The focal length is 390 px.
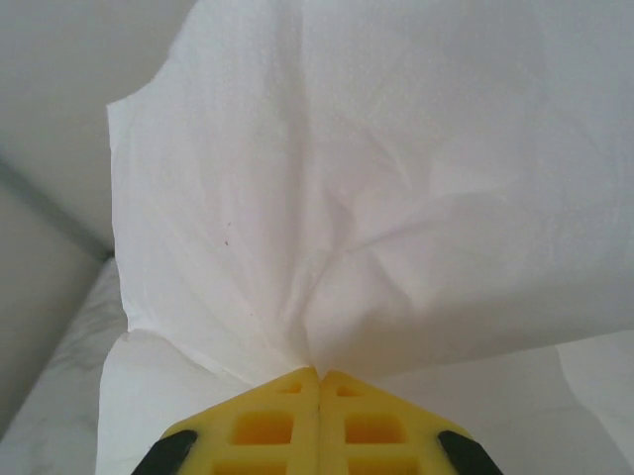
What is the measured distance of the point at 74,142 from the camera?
63.1 centimetres

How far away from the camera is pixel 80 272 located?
86.1 centimetres

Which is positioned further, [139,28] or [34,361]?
[34,361]

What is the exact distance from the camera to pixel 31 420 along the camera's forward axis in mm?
654

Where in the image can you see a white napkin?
(376, 198)

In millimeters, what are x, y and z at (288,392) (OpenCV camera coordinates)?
(-6, 31, 79)

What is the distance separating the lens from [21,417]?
2.185 ft

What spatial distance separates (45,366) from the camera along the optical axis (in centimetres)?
72.9

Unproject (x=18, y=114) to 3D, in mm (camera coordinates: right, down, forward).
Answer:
(-468, -198, 607)

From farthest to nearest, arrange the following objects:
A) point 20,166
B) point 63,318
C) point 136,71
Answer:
point 63,318 → point 20,166 → point 136,71

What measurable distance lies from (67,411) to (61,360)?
11.9 cm

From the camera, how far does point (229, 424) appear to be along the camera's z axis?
6.7 centimetres

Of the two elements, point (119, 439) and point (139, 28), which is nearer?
point (119, 439)

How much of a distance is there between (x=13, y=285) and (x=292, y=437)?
34.90 inches

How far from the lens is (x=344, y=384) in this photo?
3.23 inches

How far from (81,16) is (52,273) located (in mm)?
556

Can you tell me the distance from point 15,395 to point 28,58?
1.957ft

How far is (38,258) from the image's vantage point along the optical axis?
2.565ft
